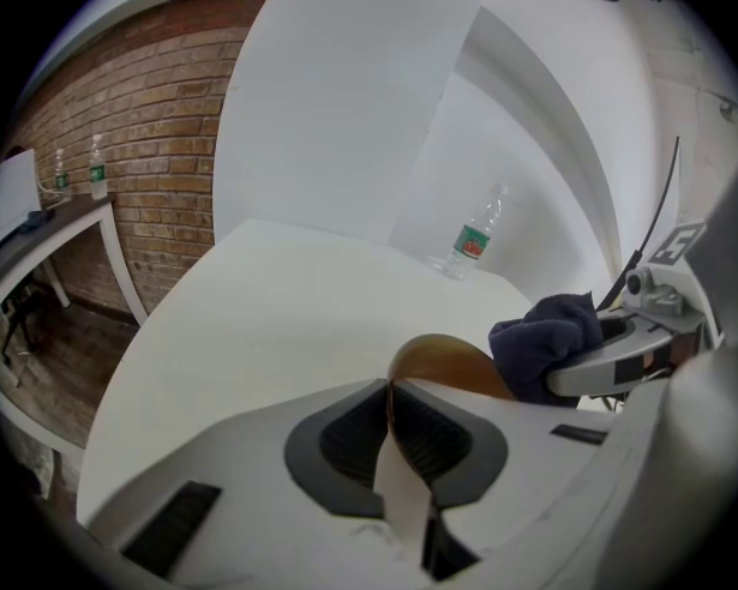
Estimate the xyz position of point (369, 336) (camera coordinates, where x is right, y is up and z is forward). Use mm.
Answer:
(0, -45, 193)

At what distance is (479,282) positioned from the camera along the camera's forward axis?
429 mm

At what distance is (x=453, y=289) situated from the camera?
34.4 cm

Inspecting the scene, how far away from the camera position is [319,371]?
0.14m

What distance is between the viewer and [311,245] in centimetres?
31.2

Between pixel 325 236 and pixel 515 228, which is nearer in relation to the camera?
pixel 325 236

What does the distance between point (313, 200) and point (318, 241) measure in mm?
92

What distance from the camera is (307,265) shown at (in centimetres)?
26.1

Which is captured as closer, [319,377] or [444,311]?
[319,377]

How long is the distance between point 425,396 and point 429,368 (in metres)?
0.06

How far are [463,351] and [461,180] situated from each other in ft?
1.93

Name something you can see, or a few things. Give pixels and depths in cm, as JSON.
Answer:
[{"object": "brown bowl", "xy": [450, 362], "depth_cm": 13.4}]

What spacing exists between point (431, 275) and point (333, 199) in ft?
0.85

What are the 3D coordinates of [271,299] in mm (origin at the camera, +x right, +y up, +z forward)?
(-109, -5, 190)

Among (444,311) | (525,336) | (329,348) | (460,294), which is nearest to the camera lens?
(525,336)

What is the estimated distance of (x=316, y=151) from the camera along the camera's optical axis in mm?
278

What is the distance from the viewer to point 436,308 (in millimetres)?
275

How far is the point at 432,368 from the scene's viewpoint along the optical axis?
0.13 meters
